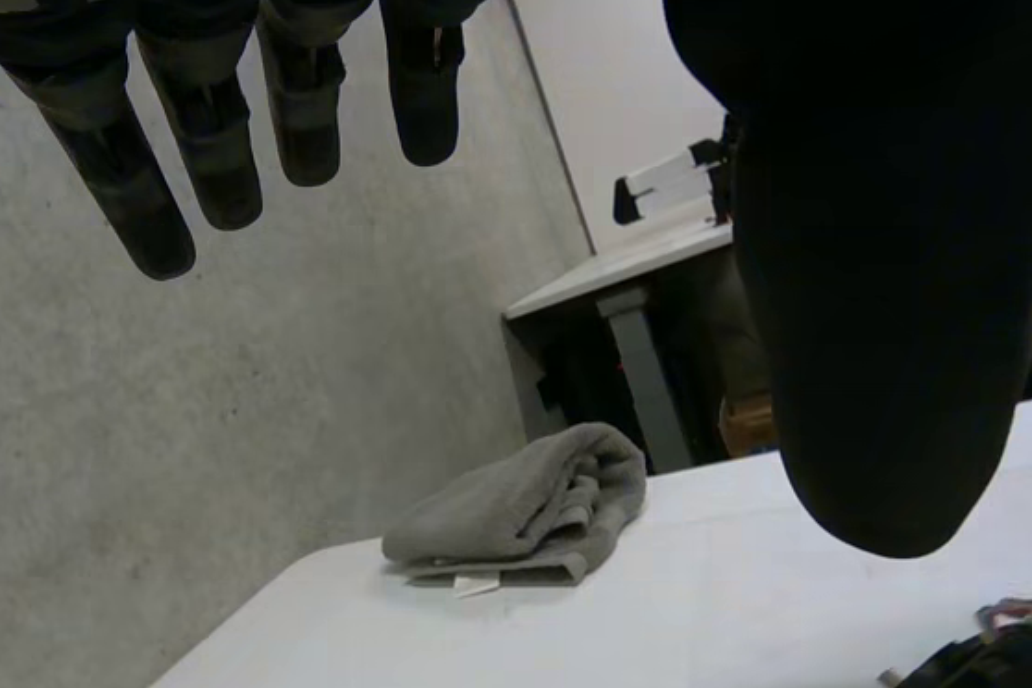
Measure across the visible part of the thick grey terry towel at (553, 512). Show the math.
Actual size ~ 23.8 cm
Edge pixels: (415, 576), (643, 471)
Size in the image = sqrt((643 - 415)**2 + (576 - 471)**2) = 251 px
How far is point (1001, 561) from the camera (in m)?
0.412
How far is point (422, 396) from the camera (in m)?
1.362
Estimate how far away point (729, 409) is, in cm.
194.3
